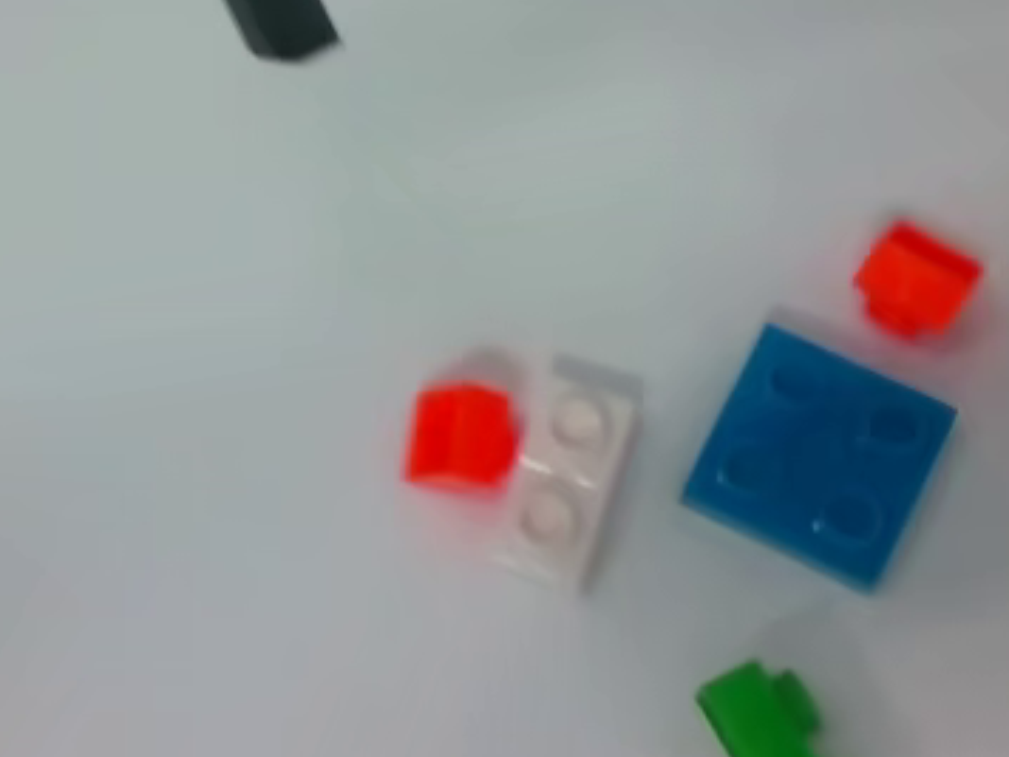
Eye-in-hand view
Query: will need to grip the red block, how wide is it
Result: Approx. 18 millimetres
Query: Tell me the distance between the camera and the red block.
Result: Approx. 277 millimetres
